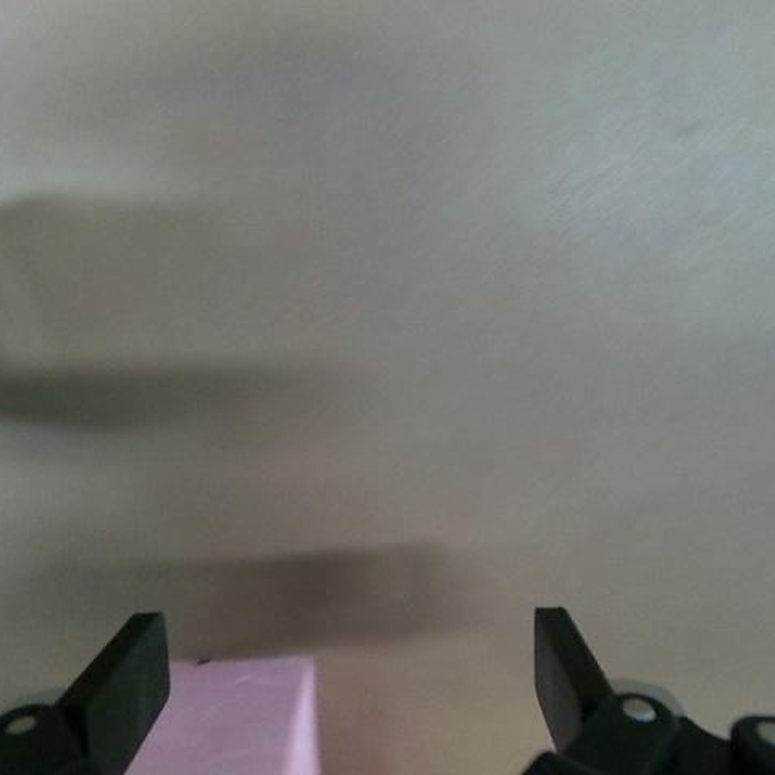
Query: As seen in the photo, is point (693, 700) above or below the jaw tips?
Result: Point (693, 700) appears below the jaw tips in the photo.
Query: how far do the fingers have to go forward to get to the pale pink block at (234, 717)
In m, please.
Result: 0.019 metres forward.
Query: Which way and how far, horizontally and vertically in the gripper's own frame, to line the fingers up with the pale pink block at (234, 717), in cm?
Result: Move the gripper 3.7 centimetres left and 4.2 centimetres down.
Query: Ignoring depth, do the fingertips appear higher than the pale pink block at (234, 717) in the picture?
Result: Yes.
